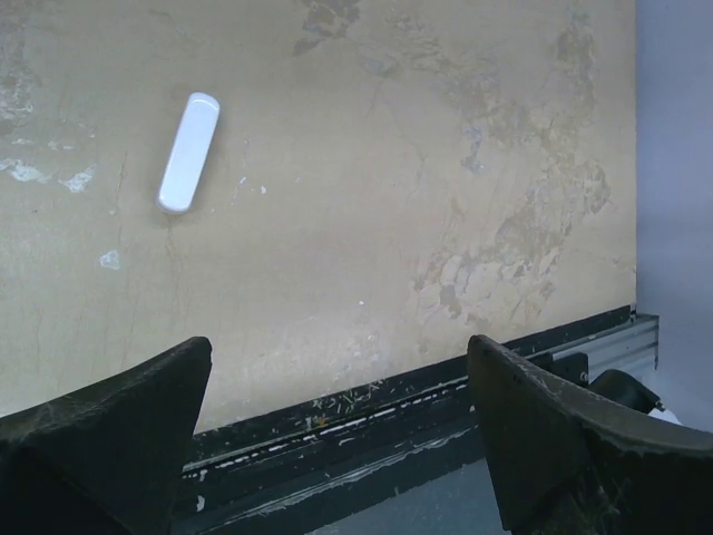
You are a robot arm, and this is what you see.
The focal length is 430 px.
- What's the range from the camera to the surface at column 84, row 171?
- 36.1 cm.
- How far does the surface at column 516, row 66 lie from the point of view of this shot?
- 56.9 cm.
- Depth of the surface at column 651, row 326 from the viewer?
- 75.8 cm.
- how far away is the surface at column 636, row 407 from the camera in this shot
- 50.4 cm.
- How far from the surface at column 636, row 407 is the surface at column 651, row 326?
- 32.3 cm.
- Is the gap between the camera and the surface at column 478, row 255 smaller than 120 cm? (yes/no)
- Yes.
